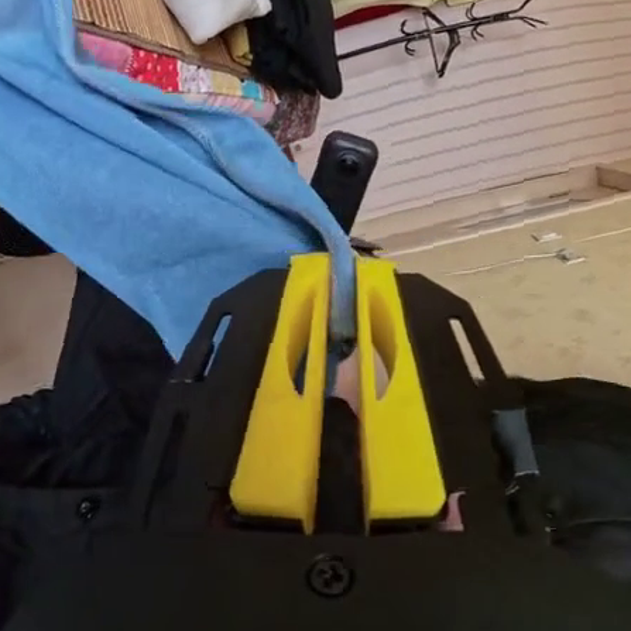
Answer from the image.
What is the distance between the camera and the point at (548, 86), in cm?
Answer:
About 233.7 cm from the camera.
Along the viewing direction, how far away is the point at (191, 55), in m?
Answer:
Roughly 0.622 m.
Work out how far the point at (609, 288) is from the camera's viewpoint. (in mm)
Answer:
Maybe 1123 mm.
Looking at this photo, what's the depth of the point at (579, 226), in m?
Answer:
Looks like 1.660 m.
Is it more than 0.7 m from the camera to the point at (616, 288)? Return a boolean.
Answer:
true
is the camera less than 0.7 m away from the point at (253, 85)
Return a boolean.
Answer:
false
